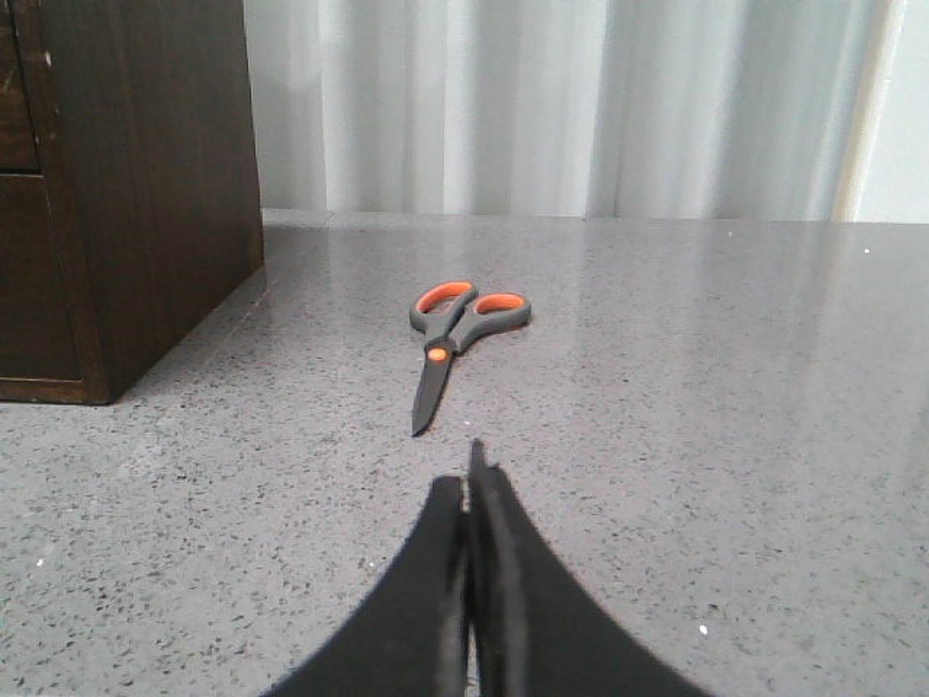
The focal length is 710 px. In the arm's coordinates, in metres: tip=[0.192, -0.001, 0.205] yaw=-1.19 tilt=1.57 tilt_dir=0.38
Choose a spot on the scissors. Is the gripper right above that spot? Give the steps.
Scissors: at (453, 336)
Spot straight below the gripper: below the image
Offset right in the image ≈ -0.012 m
Offset up in the image ≈ 0.302 m
Image right, in the arm's axes = (cos(yaw), sin(yaw)) = (cos(-1.19), sin(-1.19)) = (0.372, -0.928)
Image up, in the arm's axes = (-sin(yaw), cos(yaw)) = (0.928, 0.372)
Move = offset right * image right + offset up * image up = -0.012 * (0.372, -0.928) + 0.302 * (0.928, 0.372) = (0.276, 0.123) m
Goal = tip + move = (0.192, -0.001) + (0.276, 0.123) = (0.468, 0.122) m
Length of the move = sqrt(0.276^2 + 0.123^2) = 0.302 m
Lined up (within 0.02 m)? 0.302 >= 0.02, so no
